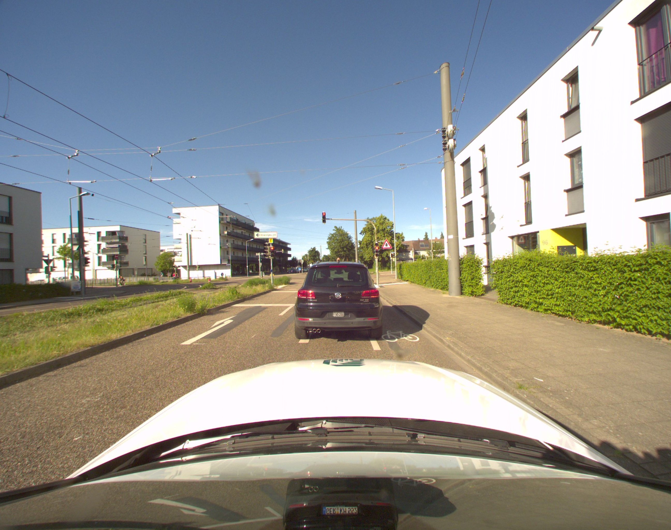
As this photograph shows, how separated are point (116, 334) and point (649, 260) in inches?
402

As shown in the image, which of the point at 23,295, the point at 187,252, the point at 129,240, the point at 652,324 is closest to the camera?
the point at 652,324

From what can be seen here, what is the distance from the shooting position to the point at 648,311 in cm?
431

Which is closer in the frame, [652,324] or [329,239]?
[652,324]

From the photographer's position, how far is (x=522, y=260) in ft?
23.1

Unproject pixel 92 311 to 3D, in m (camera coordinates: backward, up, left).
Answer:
(-9.73, -1.84, 9.62)

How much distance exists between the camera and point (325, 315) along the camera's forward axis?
4.79 meters

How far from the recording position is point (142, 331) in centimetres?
575

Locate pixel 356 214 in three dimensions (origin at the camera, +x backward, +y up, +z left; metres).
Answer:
(-51.98, 9.98, -3.37)

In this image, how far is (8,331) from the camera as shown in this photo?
24.0 ft

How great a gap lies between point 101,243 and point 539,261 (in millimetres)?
80985

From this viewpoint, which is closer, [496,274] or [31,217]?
[496,274]

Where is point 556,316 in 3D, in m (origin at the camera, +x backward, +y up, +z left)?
(-6.07, -1.26, -5.24)

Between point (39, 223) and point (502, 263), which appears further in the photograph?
point (39, 223)

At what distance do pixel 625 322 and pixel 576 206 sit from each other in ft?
21.0

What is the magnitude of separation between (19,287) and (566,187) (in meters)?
32.0

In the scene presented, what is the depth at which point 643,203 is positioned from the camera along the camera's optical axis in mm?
7192

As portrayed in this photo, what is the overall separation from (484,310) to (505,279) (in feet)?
5.07

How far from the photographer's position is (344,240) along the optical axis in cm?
6765

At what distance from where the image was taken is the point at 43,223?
22.3 metres

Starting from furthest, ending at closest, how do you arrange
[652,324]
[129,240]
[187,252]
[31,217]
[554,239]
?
[129,240] > [187,252] > [31,217] > [554,239] > [652,324]

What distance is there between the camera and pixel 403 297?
11.1 meters

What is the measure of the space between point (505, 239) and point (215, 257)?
57.0 meters
